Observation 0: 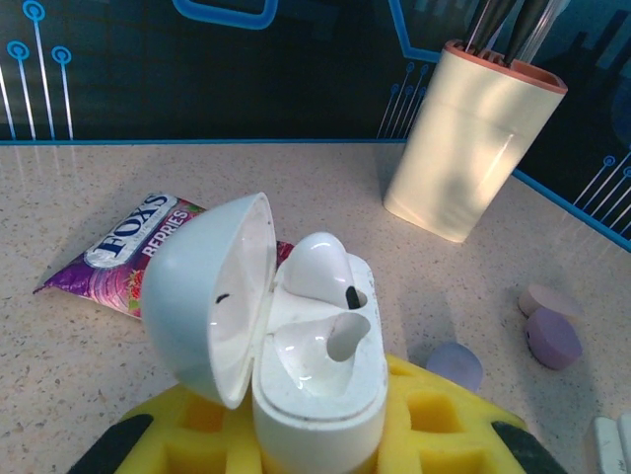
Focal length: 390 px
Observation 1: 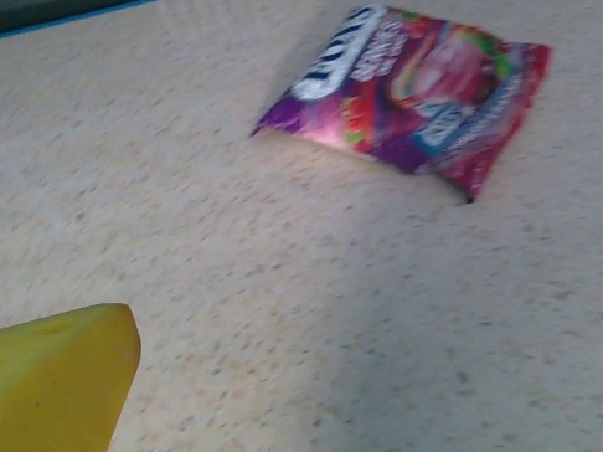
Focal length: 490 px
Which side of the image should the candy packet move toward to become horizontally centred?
Left.
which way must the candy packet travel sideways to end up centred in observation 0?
Right.
